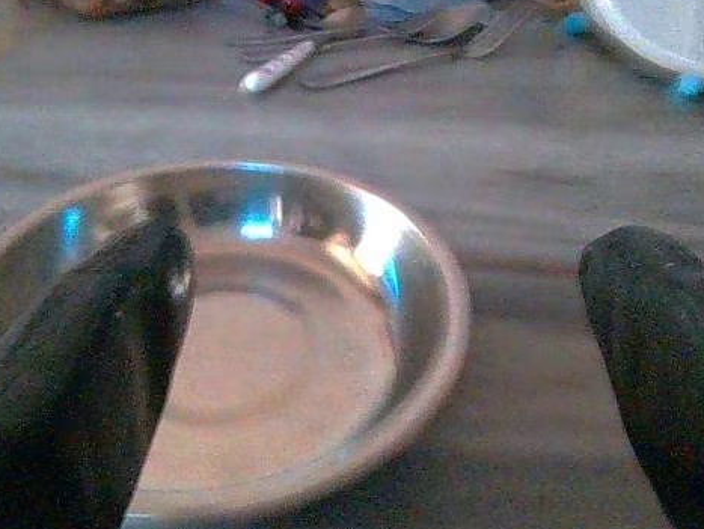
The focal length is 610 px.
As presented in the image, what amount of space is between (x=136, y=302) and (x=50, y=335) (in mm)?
12

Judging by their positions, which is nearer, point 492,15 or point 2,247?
point 2,247

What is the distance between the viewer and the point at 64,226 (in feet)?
0.638

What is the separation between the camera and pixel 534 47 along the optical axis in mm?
437

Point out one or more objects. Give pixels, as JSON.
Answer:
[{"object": "steel bowl", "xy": [201, 333]}]

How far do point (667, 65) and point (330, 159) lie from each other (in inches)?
9.02

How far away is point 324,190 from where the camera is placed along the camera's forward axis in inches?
8.54

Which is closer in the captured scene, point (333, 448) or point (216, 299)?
point (333, 448)

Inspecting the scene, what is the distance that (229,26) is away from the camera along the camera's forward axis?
17.50 inches

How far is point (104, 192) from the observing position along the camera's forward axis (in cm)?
20.2

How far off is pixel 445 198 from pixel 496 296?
6.6 cm

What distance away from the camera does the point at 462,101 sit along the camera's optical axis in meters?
0.357

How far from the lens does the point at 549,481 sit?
15.7cm

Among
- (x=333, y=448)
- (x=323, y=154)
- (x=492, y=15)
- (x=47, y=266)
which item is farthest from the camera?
(x=492, y=15)

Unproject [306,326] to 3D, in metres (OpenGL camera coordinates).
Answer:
(-0.015, -0.019, -0.195)

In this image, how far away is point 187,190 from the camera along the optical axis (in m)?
0.216

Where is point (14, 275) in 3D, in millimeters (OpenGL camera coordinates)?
(-100, -3, -180)

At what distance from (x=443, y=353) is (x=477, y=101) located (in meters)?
0.240
